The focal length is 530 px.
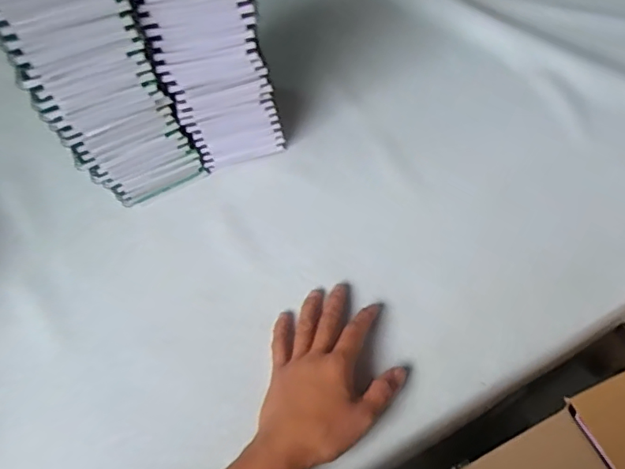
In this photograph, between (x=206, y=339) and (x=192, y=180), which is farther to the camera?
(x=192, y=180)

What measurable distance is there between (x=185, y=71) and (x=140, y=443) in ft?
1.06

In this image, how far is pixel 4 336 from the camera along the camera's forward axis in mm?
534

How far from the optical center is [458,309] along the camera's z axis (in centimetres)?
50.5

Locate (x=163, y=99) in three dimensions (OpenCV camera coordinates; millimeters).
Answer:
(-136, -127, 512)

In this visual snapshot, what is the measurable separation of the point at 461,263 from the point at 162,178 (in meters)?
0.33

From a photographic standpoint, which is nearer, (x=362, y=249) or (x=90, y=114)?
(x=90, y=114)

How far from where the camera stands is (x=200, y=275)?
541 millimetres

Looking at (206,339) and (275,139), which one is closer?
(206,339)

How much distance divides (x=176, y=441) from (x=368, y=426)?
159mm

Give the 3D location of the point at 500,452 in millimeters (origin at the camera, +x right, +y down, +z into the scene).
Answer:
(194, 223, 528)

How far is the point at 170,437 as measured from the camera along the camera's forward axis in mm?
459

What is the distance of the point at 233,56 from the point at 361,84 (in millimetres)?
221

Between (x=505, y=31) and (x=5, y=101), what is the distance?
67.9 centimetres

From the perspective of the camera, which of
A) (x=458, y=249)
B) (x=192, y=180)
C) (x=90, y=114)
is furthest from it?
(x=192, y=180)

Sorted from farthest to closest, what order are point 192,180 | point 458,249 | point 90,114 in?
point 192,180
point 458,249
point 90,114

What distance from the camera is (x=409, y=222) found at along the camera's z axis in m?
0.56

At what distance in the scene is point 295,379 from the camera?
0.44 meters

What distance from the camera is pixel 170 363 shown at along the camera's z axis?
0.50 metres

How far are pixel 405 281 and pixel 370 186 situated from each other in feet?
0.39

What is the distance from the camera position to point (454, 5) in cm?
76.2

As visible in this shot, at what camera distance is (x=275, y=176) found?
59.8 centimetres

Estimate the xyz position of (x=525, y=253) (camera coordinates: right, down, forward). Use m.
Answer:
(0.224, 0.019, 0.529)
